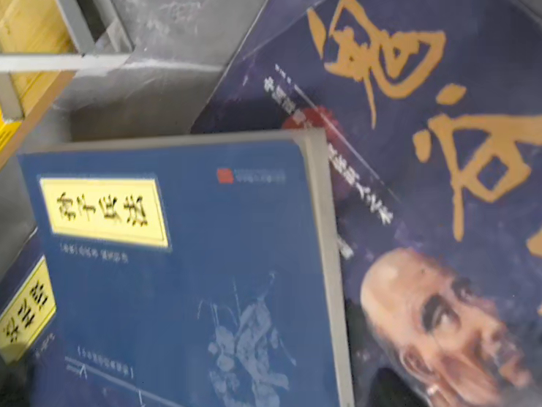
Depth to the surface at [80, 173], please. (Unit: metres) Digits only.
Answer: 0.247
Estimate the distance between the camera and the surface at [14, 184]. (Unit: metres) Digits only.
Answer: 0.344
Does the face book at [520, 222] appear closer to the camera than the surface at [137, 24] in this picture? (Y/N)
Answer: Y
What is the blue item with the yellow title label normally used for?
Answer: Reading
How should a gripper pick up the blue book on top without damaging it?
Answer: Hold it firmly by the spine and keep it closed so the pages don't bend.
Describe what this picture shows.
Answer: Several dark blue and purple books with Chinese writing on their covers lie overlapping on a grey surface.
